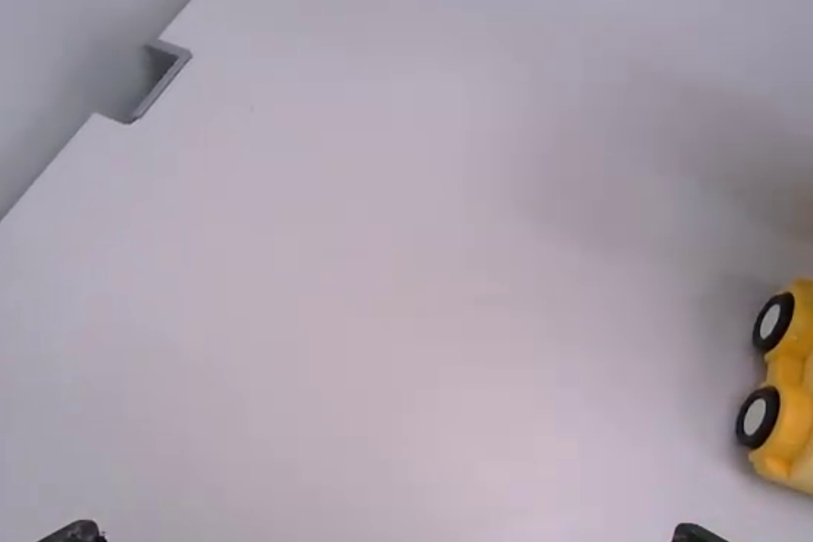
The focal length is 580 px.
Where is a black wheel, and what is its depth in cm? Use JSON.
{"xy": [759, 411], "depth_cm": 24.5}
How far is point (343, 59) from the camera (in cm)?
35.7
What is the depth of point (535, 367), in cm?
27.5
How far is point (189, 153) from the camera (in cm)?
33.7
